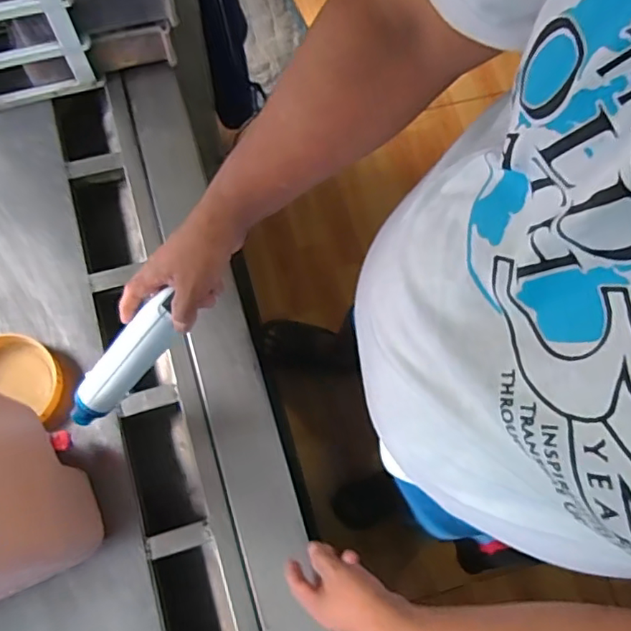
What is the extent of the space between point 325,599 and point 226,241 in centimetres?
33.3

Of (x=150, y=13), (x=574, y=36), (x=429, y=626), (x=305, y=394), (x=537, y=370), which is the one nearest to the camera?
(x=574, y=36)

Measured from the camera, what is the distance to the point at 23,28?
0.74 metres

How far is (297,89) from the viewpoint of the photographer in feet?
1.32

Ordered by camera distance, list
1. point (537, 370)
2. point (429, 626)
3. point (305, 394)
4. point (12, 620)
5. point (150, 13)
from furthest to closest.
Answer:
point (305, 394), point (150, 13), point (12, 620), point (429, 626), point (537, 370)

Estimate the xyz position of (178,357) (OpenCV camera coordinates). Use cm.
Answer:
(-16.9, 5.4, 67.8)

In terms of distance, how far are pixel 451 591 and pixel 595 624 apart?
3.064ft

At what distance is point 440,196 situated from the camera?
0.36 meters

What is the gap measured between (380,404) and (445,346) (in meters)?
0.09

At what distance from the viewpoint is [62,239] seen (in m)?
0.75

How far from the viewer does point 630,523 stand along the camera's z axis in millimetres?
214

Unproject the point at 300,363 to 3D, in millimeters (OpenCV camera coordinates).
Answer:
(-36, 116, 1263)

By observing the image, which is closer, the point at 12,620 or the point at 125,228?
the point at 12,620

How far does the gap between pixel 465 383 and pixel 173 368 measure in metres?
0.46

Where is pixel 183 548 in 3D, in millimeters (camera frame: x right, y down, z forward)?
(-154, 272, 614)

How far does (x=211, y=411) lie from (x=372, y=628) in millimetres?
327

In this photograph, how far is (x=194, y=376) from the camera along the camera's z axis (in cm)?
67.9

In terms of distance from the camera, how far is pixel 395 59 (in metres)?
0.37

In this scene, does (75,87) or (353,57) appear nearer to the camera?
(353,57)

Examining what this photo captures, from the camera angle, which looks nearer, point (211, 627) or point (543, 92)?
point (543, 92)

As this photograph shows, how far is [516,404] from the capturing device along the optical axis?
0.882ft

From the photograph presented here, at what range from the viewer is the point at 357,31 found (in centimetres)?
36.6

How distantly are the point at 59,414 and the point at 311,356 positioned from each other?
67.4 centimetres
